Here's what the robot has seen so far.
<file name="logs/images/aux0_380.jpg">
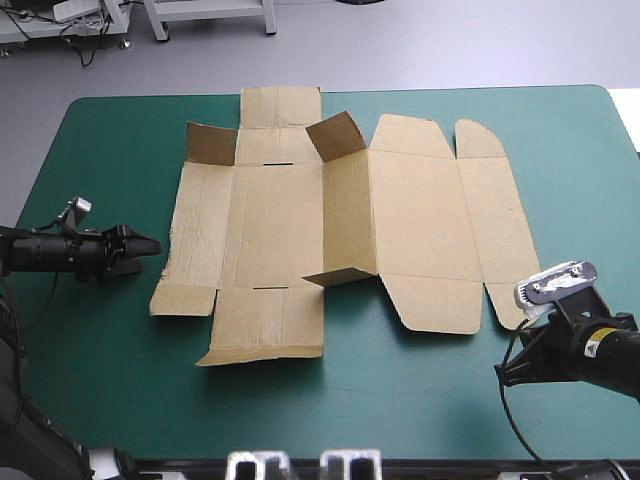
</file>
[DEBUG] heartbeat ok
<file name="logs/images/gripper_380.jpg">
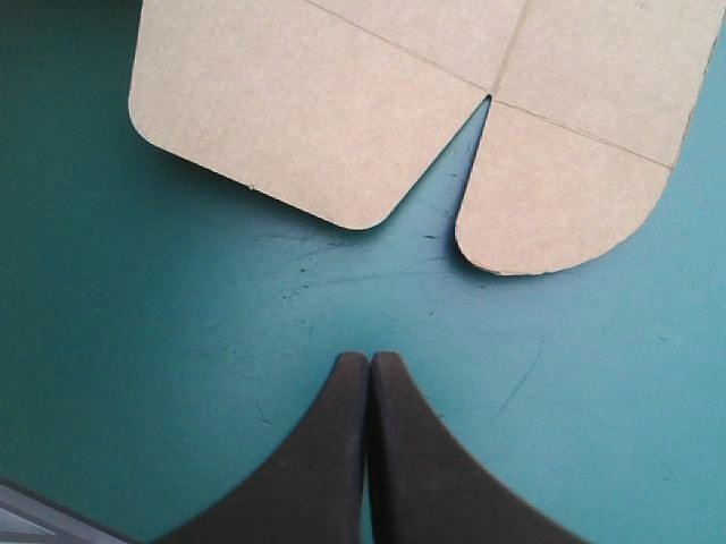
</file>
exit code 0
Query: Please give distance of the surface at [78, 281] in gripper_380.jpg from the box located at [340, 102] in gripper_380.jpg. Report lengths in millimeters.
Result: 156 millimeters.
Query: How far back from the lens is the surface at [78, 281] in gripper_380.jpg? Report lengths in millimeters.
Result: 277 millimeters.
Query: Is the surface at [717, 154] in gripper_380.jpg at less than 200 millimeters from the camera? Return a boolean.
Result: False
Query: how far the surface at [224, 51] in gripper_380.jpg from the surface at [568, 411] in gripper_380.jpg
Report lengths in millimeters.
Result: 242 millimeters.
